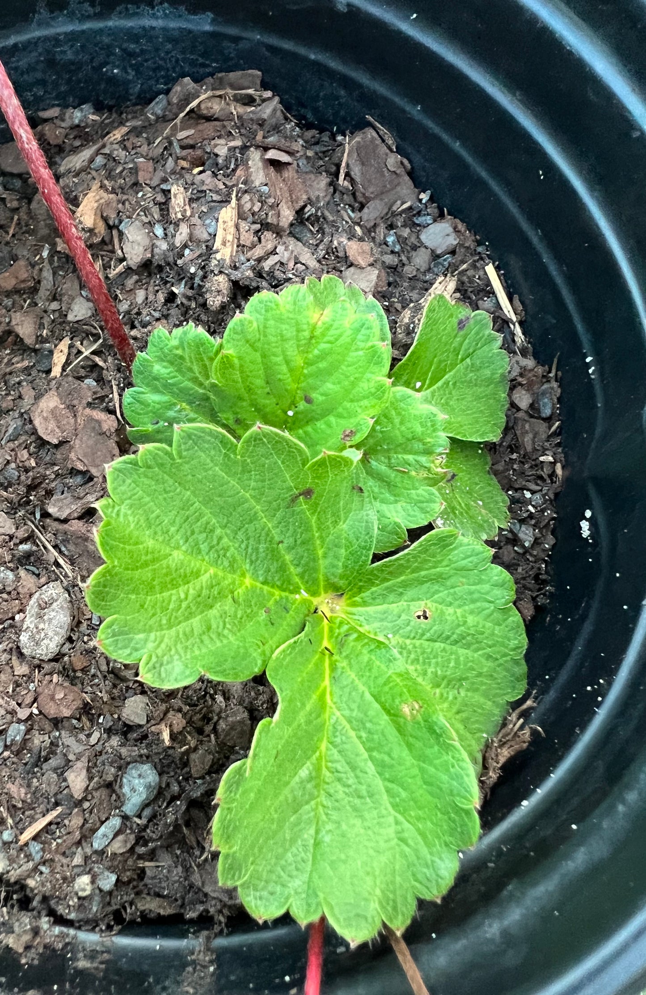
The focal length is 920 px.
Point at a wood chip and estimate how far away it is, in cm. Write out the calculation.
Location: (504, 303)
Edges: (488, 264), (523, 344)
Size in the image = sqrt((523 - 488)^2 + (344 - 264)^2) = 87 px
Real size ≈ 2.3 cm
Distance from the camera = focal length * real size / size in the image = 920 * 2.3 / 87 = 24.3 cm
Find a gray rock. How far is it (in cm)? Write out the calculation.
Location: (47, 622)
Edges: (36, 658), (59, 581)
Size in the image = sqrt((59 - 36)^2 + (658 - 581)^2) = 80 px
Real size ≈ 1.9 cm
Distance from the camera = focal length * real size / size in the image = 920 * 1.9 / 80 = 21.9 cm
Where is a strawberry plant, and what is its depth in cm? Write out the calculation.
Location: (317, 590)
Edges: (287, 292), (366, 933)
Size in the image = sqrt((366 - 287)^2 + (933 - 292)^2) = 646 px
Real size ≈ 13.3 cm
Distance from the camera = focal length * real size / size in the image = 920 * 13.3 / 646 = 18.9 cm
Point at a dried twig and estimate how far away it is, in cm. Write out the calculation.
Location: (198, 102)
Edges: (155, 141), (257, 90)
Size in the image = sqrt((257 - 155)^2 + (141 - 90)^2) = 114 px
Real size ≈ 3.0 cm
Distance from the camera = focal length * real size / size in the image = 920 * 3.0 / 114 = 24.2 cm
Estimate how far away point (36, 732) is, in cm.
21.6
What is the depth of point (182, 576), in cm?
18.3
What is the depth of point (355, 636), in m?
0.195
